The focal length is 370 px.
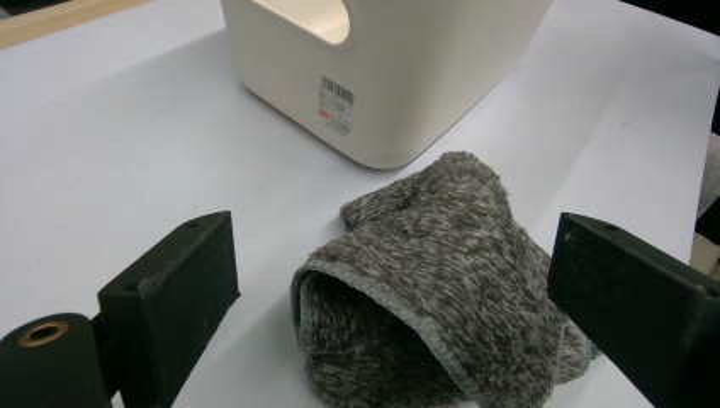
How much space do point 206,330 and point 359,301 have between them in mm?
76

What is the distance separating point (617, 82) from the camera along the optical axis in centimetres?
37.4

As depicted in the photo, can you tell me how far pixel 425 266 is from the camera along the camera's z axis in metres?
0.13

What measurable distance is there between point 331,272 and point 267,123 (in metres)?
0.19

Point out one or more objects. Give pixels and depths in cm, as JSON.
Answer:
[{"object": "bin", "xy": [399, 77], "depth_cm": 19.2}, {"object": "barcode label", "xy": [335, 106], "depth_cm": 22.9}]

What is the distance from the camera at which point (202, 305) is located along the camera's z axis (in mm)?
79

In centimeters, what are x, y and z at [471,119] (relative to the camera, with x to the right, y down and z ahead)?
(9.4, -7.2, 31.2)

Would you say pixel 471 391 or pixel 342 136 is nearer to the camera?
pixel 471 391

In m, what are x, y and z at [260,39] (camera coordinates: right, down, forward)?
(-0.064, -0.106, 0.236)

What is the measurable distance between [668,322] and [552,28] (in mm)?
464

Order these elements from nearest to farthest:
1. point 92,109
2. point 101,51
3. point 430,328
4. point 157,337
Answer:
point 157,337, point 430,328, point 92,109, point 101,51

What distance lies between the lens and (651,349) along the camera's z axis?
0.07 m

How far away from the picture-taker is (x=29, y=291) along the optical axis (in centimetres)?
18.7

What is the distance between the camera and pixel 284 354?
18.3cm

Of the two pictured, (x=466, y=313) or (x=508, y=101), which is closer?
(x=466, y=313)

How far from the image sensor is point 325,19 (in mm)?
301

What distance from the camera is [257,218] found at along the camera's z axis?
229 mm

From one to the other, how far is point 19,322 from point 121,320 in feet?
0.58
